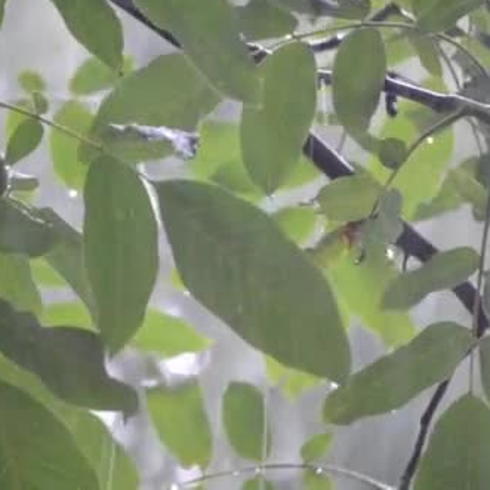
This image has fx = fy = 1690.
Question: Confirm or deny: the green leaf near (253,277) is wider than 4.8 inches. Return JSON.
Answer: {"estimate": false}

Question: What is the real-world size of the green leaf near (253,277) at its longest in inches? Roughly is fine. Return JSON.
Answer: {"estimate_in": 6}

